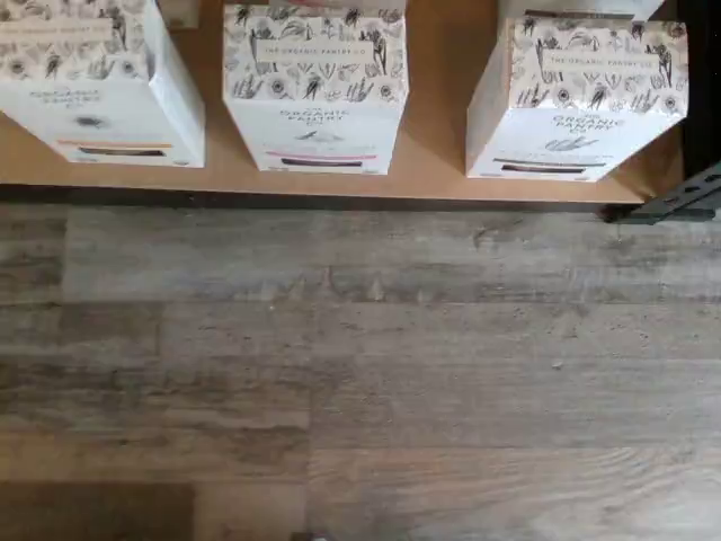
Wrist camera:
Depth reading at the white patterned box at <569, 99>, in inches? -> 17.8
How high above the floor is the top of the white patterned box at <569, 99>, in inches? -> 10.3
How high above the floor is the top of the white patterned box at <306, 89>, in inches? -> 10.2
